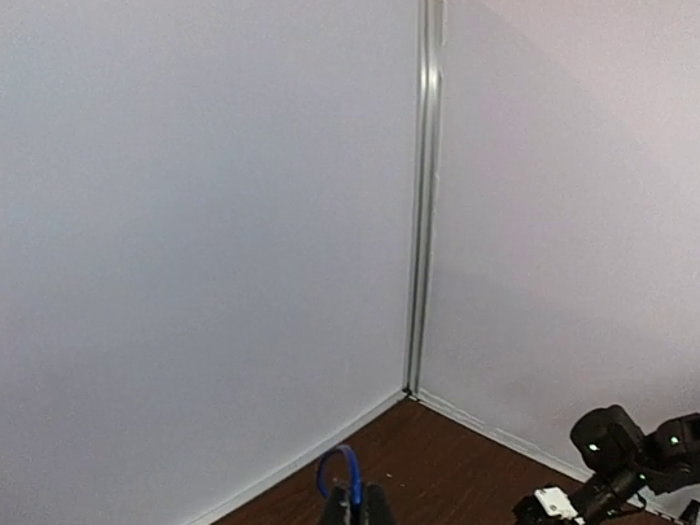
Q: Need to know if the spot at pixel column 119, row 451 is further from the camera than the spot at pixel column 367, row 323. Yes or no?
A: no
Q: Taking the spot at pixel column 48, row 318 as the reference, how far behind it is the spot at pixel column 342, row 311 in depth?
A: 37.7 centimeters
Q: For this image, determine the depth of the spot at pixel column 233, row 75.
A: 52.8 centimeters
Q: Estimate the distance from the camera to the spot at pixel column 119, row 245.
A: 47.6 centimeters
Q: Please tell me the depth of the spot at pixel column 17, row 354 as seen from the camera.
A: 40.0 centimeters
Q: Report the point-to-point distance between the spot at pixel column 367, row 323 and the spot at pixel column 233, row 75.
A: 53.1 centimeters
